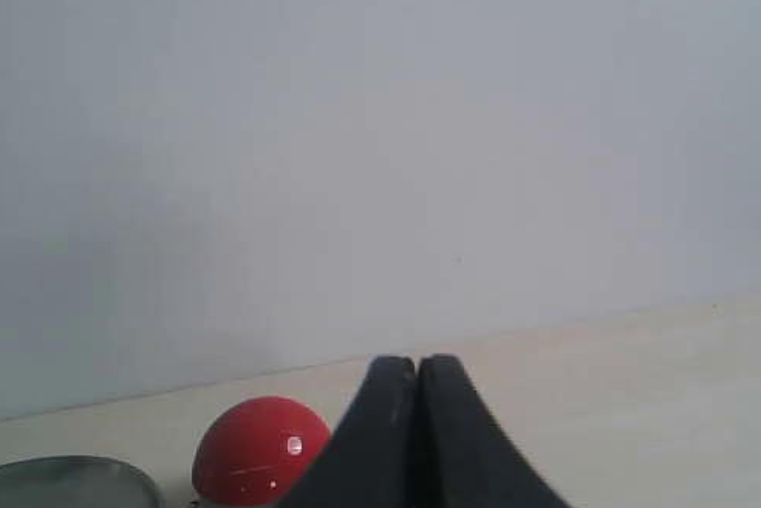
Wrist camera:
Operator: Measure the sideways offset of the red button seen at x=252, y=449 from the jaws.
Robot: left by 9.5 cm
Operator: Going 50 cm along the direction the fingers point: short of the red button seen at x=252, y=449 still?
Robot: no
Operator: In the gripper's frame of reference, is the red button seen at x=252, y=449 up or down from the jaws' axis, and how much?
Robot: down by 23.8 cm
